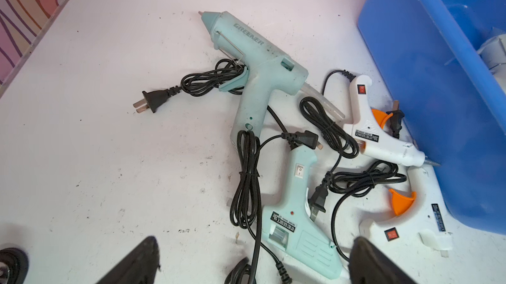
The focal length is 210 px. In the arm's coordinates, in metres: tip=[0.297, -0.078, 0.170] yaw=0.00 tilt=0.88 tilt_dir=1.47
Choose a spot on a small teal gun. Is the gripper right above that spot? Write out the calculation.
Small teal gun: pixel (297, 215)
Going straight down, the gripper lands at: (236, 234)
Error right in the image ≈ 0.065 m
Error up in the image ≈ 0.019 m
Image right, in the arm's axes = (cos(yaw), sin(yaw)) = (cos(0.00), sin(0.00)) = (1.000, 0.000)
Image up, in the arm's axes = (-sin(yaw), cos(yaw)) = (0.000, 1.000)
Move = error right · image right + error up · image up = 0.065 · (1.000, 0.000) + 0.019 · (0.000, 1.000) = (0.065, 0.019) m
Target = tip + move = (0.297, -0.078) + (0.065, 0.019) = (0.362, -0.059) m
Length of the move = √(0.065² + 0.019²) = 0.068 m
Lined up (within 0.02 m)? 0.068 ≥ 0.02, so no
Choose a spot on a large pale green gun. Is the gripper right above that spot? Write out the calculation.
Large pale green gun: pixel (257, 74)
Going straight down, the gripper lands at: (236, 234)
Error right in the image ≈ 0.020 m
Error up in the image ≈ 0.179 m
Image right, in the arm's axes = (cos(yaw), sin(yaw)) = (cos(0.00), sin(0.00)) = (1.000, 0.000)
Image up, in the arm's axes = (-sin(yaw), cos(yaw)) = (0.000, 1.000)
Move = error right · image right + error up · image up = 0.020 · (1.000, 0.000) + 0.179 · (0.000, 1.000) = (0.020, 0.179) m
Target = tip + move = (0.297, -0.078) + (0.020, 0.179) = (0.317, 0.101) m
Length of the move = √(0.020² + 0.179²) = 0.180 m
Lined up (within 0.02 m)? 0.180 ≥ 0.02, so no
